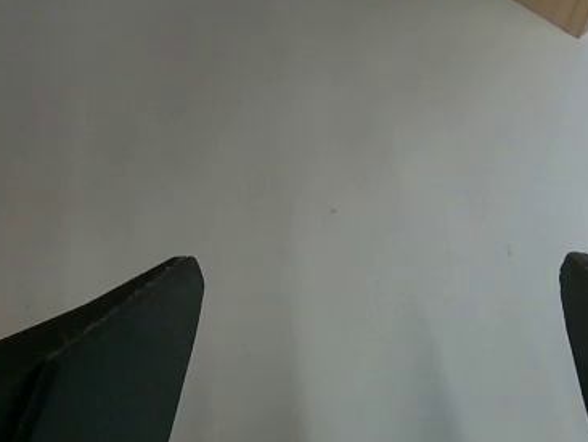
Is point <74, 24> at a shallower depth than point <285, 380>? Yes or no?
No.
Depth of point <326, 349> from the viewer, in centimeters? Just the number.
26.6
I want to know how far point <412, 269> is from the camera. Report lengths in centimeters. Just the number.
28.7
